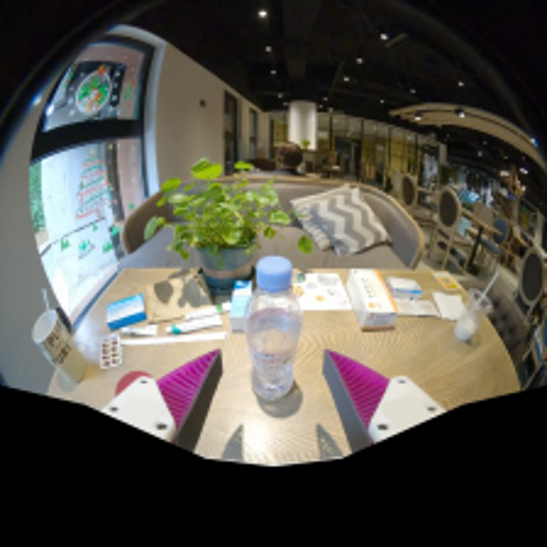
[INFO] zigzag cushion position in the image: (343, 220)
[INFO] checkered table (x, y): not in view
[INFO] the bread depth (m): not in the image
